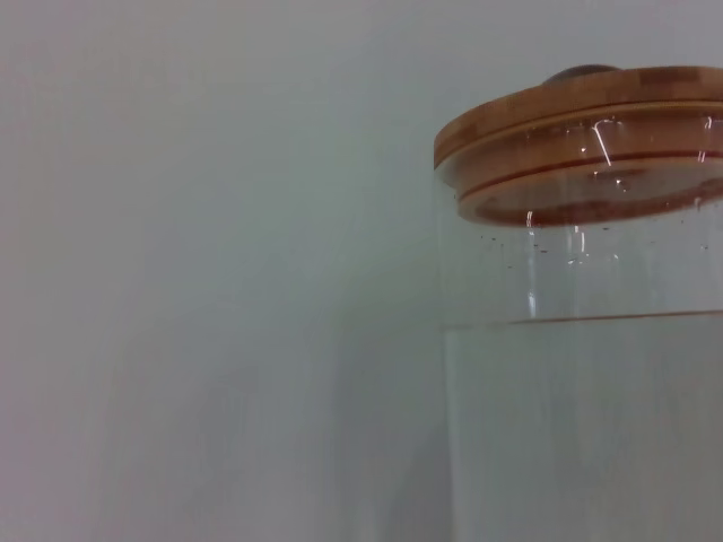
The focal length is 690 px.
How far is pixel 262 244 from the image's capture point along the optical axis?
399mm

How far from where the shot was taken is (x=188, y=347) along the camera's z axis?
386 mm

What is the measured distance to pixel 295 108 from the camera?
0.413 m

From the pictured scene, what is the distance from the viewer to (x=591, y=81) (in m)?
0.249

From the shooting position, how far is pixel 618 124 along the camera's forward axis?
250 millimetres

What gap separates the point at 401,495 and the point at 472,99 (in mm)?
239

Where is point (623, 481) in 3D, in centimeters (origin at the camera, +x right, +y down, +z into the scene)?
(10.9, 8.4, 28.1)

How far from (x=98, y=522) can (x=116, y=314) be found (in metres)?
0.110

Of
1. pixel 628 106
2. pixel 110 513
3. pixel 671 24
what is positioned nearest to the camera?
pixel 628 106

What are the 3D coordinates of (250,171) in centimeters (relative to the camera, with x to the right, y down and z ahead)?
(-6.1, -6.1, 40.5)

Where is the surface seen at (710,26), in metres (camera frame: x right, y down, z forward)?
(0.231, -0.161, 0.451)

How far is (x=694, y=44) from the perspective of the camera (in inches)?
17.61

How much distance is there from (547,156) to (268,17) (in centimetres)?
23.0

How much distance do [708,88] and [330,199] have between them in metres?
0.213

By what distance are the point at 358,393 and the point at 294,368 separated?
0.039 meters

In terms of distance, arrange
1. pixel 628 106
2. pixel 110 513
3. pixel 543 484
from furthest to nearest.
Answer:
pixel 110 513 → pixel 543 484 → pixel 628 106

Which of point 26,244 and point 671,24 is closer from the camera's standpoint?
point 26,244

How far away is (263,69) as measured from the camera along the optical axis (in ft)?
1.361

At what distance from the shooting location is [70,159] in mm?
393

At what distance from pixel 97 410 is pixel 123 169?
136 millimetres

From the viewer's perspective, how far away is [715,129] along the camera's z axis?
0.253 m

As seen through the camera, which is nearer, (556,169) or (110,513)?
(556,169)

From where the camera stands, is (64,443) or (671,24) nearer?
(64,443)
